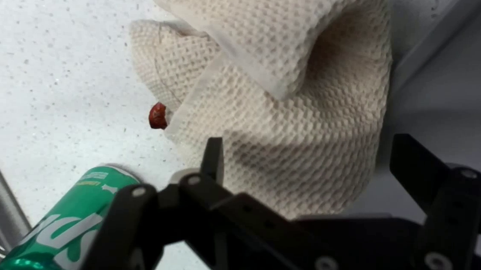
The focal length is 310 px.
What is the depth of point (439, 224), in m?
0.08
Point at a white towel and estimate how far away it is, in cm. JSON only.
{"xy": [289, 127], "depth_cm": 15.8}
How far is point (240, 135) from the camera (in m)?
0.17
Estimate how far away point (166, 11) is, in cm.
20.4
